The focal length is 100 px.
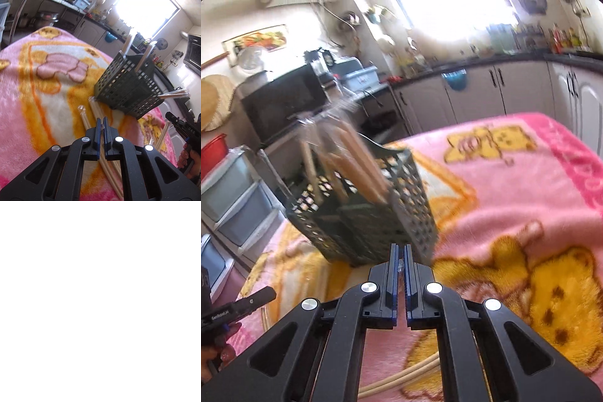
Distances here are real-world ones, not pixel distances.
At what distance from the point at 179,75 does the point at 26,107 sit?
1932 millimetres

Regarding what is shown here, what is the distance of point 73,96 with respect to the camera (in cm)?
19.9

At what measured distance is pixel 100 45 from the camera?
134.1 cm

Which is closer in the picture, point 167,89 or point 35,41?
point 35,41

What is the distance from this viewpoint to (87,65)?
31.9 cm

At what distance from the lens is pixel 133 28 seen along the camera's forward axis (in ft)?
4.933

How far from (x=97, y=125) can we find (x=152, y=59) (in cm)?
194.2

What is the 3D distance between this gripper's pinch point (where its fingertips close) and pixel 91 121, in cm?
5.9

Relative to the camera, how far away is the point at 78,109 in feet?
0.605

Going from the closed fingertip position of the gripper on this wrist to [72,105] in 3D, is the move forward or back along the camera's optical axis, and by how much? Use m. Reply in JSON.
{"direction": "forward", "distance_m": 0.052}

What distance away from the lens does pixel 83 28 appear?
1.168m

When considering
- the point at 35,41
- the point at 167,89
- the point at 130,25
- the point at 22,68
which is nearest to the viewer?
the point at 22,68

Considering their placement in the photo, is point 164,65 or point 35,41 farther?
point 164,65

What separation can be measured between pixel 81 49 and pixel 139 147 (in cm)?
45.0

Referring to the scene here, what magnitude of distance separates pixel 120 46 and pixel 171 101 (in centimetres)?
111.3

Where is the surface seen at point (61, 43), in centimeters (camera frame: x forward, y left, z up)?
(32.3, 16.5, 23.9)

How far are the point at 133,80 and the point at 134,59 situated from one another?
7.7 centimetres

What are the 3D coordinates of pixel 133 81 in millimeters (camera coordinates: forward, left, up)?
(195, -71, 41)

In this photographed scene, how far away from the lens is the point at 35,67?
170 mm

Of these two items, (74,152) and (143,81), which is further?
(143,81)

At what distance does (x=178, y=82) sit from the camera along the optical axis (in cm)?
119.5

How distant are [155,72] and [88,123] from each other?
121.4cm

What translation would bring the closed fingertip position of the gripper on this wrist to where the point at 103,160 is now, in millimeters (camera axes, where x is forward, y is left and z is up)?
(10, -7, -72)

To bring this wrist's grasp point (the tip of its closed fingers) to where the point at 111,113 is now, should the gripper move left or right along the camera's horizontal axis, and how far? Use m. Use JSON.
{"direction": "right", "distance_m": 0.029}

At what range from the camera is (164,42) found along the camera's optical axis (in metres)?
1.463

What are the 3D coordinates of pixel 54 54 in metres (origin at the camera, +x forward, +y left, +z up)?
(0.246, 0.144, 0.141)

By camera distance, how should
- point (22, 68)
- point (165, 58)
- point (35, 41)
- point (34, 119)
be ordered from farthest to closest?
point (165, 58) > point (35, 41) > point (22, 68) > point (34, 119)
